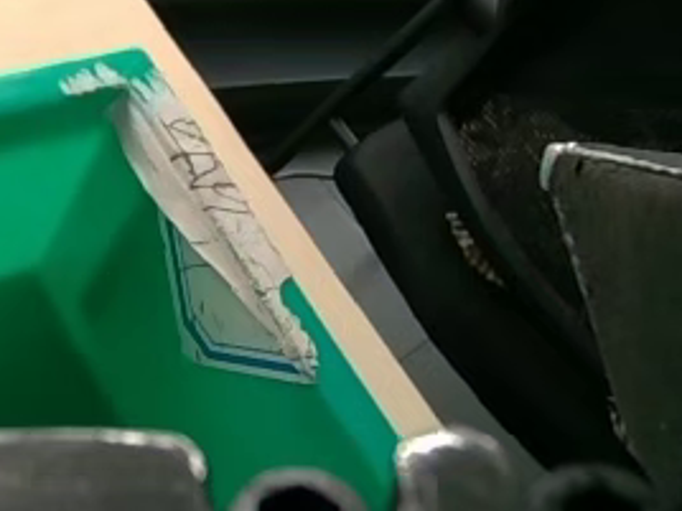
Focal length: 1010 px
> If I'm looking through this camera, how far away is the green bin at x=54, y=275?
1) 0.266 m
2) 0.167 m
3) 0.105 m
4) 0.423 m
1)
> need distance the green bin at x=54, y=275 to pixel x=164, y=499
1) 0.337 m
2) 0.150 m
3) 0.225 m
3)
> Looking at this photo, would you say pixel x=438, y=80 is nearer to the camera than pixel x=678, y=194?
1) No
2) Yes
1)
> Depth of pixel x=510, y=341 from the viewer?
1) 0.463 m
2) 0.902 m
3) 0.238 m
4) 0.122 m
2)
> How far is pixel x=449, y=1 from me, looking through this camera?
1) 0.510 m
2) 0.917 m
2)
